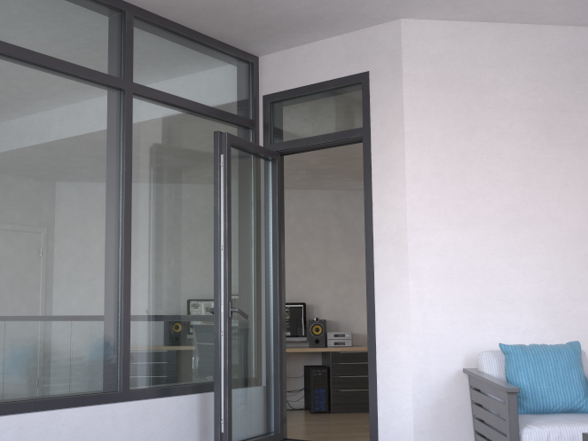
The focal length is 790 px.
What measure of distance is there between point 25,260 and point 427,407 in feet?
8.32

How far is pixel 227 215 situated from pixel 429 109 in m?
1.47

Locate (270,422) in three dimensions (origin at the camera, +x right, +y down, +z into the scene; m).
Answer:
(-0.16, 1.37, 5.32)

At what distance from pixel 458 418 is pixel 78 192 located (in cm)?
267

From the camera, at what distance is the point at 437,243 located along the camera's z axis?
4990mm

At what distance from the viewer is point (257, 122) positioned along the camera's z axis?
227 inches

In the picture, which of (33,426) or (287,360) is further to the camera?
(287,360)

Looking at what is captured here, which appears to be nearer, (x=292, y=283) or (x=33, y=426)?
(x=33, y=426)

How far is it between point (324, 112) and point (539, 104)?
56.4 inches

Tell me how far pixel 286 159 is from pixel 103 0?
3603mm

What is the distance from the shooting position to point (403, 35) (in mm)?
5138

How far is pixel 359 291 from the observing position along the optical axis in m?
9.82

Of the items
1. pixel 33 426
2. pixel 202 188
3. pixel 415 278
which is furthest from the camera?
pixel 202 188

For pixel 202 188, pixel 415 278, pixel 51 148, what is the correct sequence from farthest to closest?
pixel 202 188 → pixel 415 278 → pixel 51 148

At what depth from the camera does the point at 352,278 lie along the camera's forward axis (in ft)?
32.2

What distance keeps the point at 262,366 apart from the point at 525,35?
111 inches

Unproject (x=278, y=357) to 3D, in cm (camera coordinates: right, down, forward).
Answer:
(-10, 94, 541)

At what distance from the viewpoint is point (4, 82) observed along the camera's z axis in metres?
4.09

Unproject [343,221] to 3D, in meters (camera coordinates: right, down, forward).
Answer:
(0.62, 0.01, 9.90)

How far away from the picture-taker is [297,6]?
4928 mm

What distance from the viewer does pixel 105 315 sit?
4.49 metres

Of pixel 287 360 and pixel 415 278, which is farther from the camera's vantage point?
pixel 287 360

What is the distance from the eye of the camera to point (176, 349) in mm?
4931
